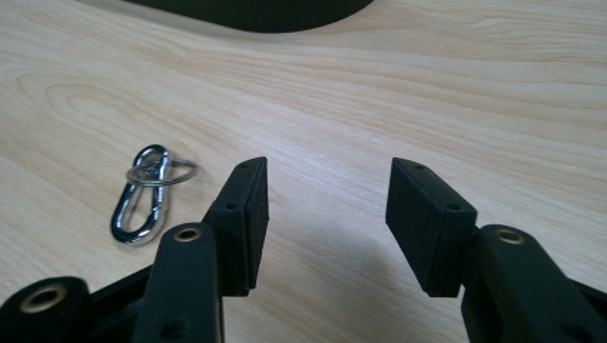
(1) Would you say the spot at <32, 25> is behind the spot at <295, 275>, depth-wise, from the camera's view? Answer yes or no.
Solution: Yes.
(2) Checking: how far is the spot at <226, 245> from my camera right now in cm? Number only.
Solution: 7.5
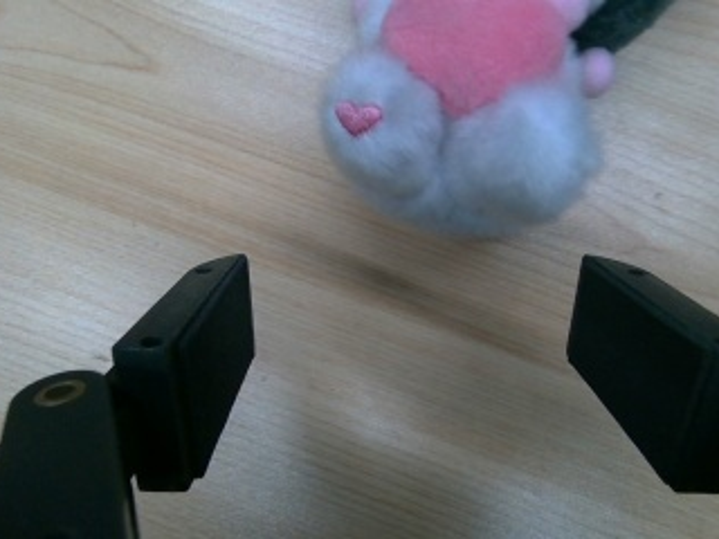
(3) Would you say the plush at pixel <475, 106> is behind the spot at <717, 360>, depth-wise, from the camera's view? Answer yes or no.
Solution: Yes.
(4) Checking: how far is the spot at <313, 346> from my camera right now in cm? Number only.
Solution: 12.9
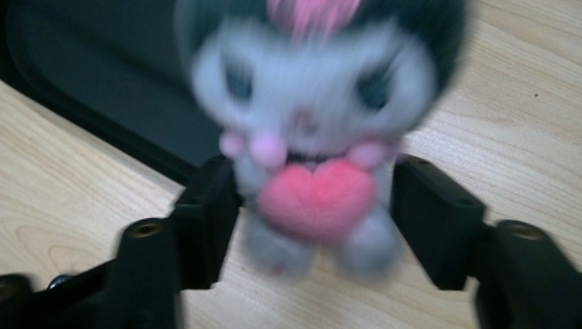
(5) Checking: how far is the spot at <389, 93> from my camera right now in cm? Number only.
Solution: 7.6
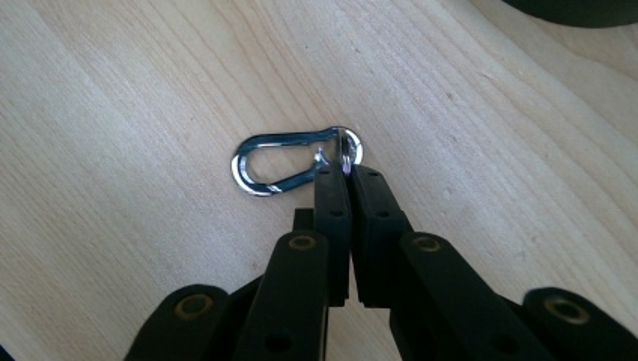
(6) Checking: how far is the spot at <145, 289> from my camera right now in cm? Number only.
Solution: 12.6
